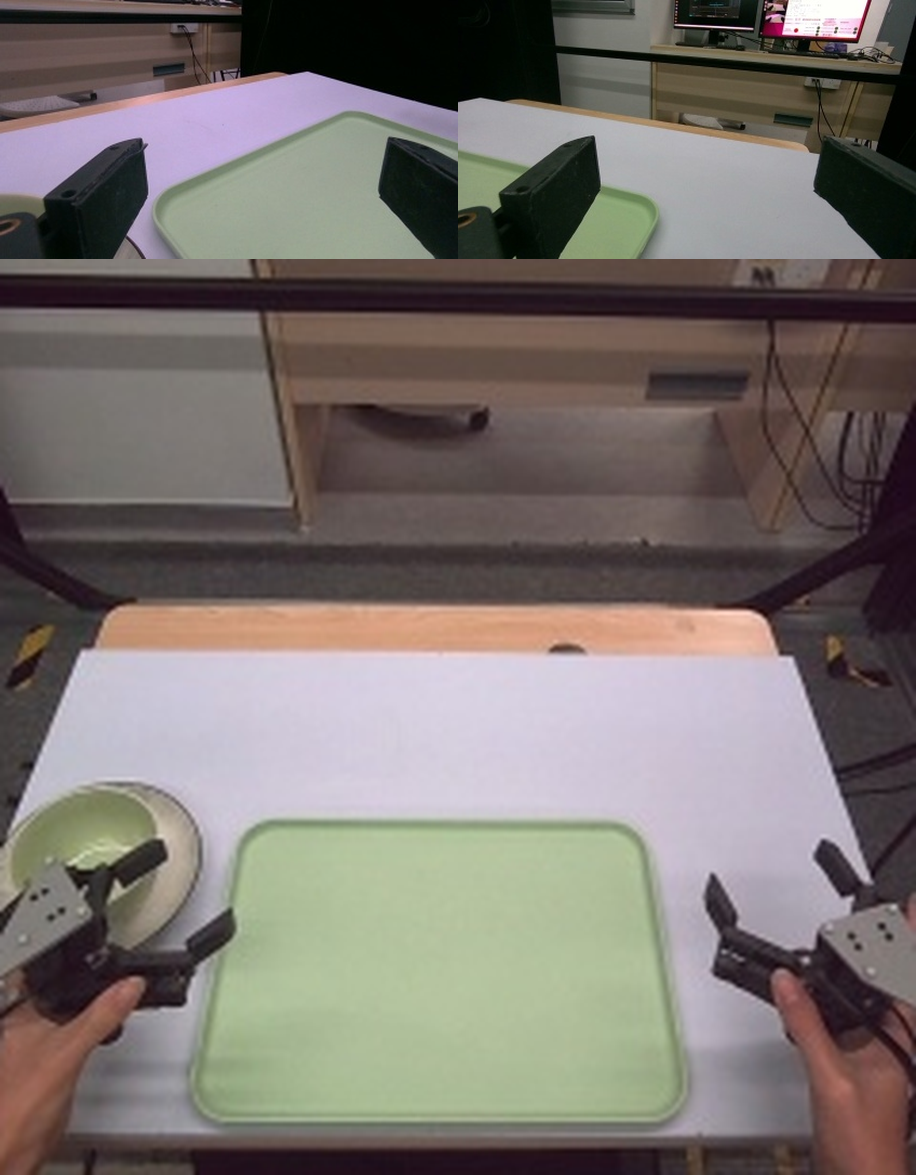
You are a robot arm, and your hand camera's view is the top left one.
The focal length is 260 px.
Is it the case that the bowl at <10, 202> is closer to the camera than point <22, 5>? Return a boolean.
True
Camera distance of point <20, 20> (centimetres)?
Somewhere near 81.0 cm.
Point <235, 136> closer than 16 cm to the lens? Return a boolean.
False
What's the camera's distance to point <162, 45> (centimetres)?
Close to 140.4 cm.
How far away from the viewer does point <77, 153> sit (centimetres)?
About 29.0 cm from the camera.
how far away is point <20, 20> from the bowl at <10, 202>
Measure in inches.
37.7 in
